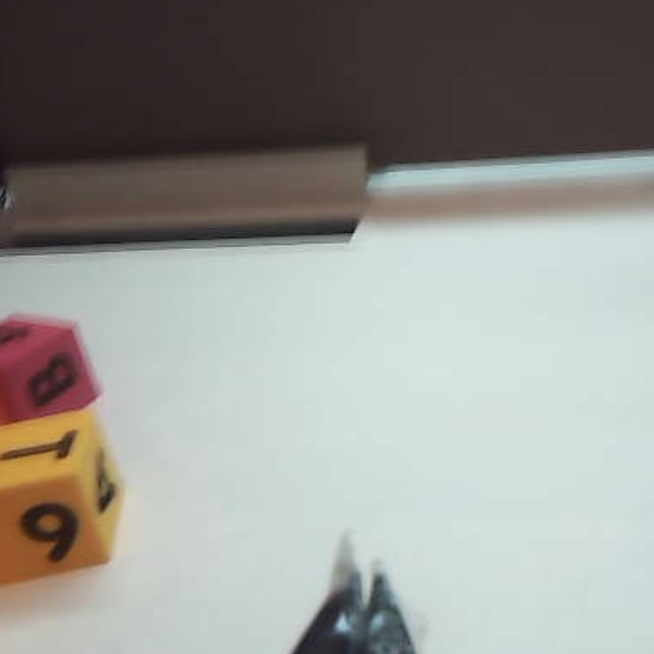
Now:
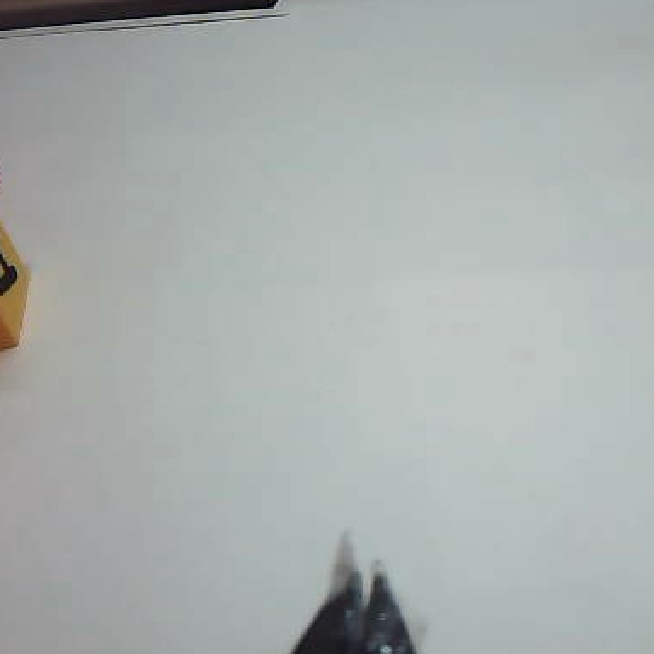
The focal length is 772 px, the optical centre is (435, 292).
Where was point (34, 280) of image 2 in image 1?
[129, 495]
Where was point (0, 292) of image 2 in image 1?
[101, 510]
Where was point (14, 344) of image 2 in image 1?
[108, 560]
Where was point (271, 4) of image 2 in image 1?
[350, 232]
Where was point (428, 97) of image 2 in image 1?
[487, 332]
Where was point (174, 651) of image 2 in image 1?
out of view
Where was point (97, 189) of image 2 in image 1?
[188, 407]
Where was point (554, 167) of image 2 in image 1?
[604, 410]
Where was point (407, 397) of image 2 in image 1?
[466, 643]
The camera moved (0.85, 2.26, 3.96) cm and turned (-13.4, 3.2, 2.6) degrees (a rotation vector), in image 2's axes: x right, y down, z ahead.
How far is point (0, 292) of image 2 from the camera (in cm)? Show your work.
Same point in image 1: (101, 510)
Lens distortion: small
Without the rotation = (101, 510) rotated by (13.4, -3.2, -2.6) degrees = (69, 342)
Disparity in x = 69 - 0 = 69 px
Pixels from centre = 69 - 435 = -366 px
Depth = (focal length * move right - pixels from centre * move ahead) / disparity = (772 * 0.85 - (-366) * 3.96) / 69 = (656.2 - (-1449.36)) / 69 = 2105.56 / 69 = 30.5 cm
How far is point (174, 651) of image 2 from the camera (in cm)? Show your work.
Same point in image 1: out of view, so can't triangulate
Estimated depth ~ 20.8 cm
